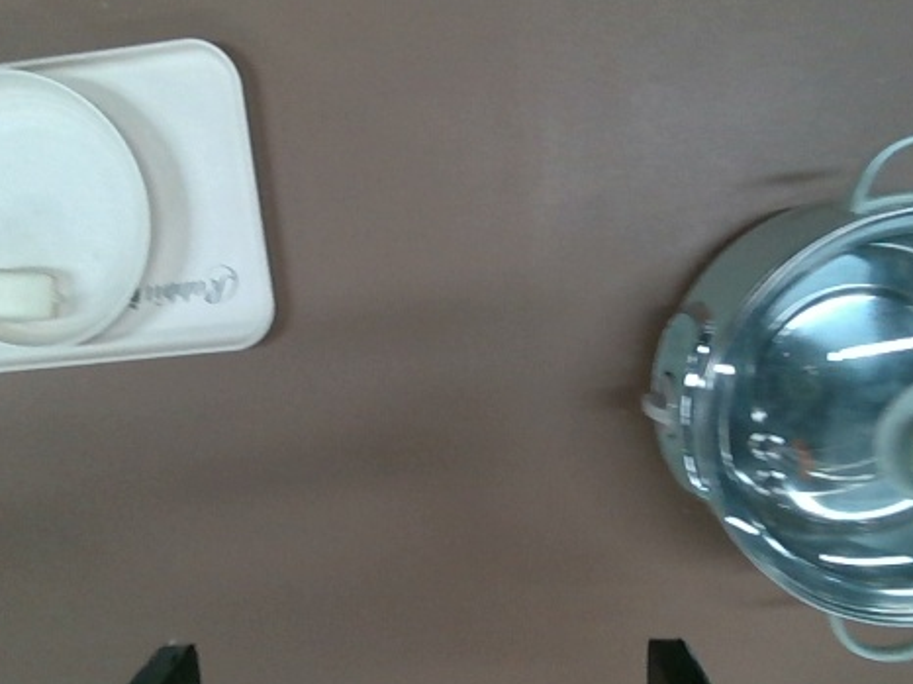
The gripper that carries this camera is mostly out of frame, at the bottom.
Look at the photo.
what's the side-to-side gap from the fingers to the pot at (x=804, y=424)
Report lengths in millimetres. Right 228 millimetres.
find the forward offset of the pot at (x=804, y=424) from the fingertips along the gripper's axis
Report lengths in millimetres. About 328 millimetres.
